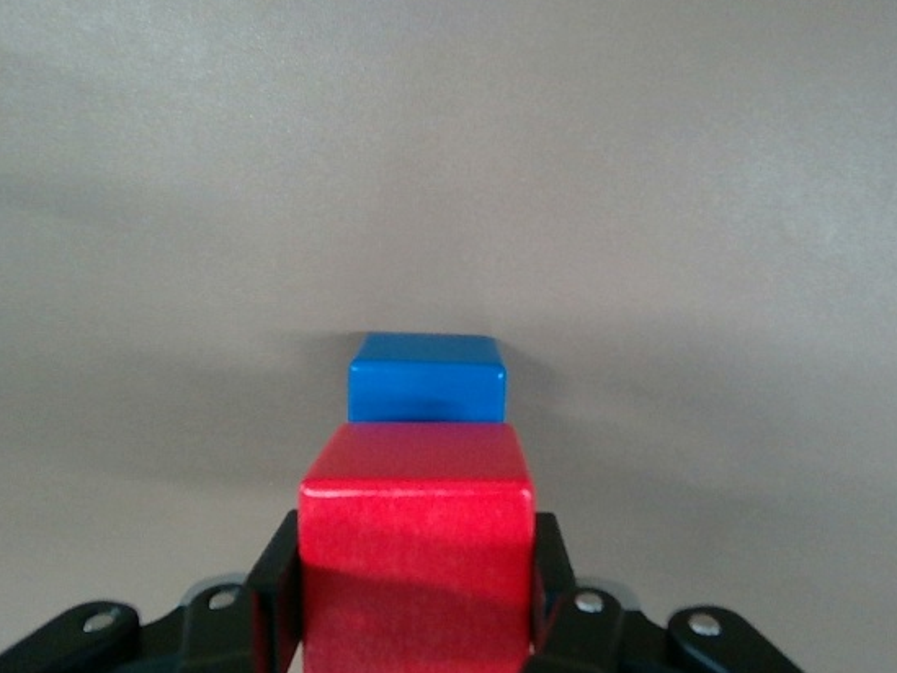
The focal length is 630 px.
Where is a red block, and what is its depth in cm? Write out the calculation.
Pixel: (415, 523)
Endpoints: (303, 561), (530, 561)
Size in the image = 530 - 303 = 227 px
True size: about 4.8 cm
Distance from the camera = focal length * true size / size in the image = 630 * 4.8 / 227 = 13.3 cm
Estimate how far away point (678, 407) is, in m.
0.255
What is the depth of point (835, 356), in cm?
25.4
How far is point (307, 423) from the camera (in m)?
0.249
